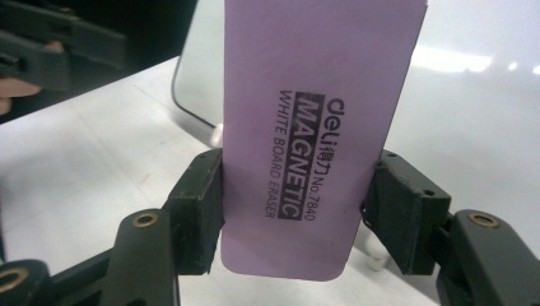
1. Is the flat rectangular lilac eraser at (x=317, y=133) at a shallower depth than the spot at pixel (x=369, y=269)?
Yes
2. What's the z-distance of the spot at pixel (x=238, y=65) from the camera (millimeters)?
76
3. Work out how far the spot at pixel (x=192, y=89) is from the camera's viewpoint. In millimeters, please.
307
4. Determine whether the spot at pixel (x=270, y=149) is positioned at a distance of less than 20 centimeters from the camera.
Yes
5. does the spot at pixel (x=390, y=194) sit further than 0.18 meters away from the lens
No
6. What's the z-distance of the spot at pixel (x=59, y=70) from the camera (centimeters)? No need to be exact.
16
